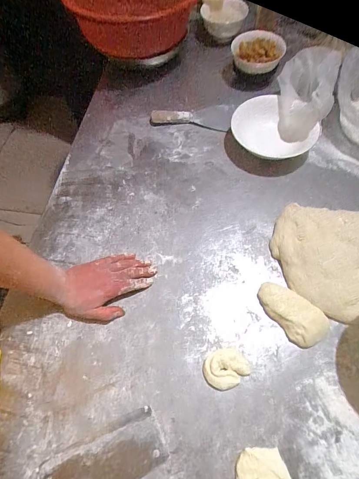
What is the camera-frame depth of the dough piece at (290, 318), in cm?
48.0
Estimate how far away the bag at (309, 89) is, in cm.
59.4
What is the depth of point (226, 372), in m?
0.45
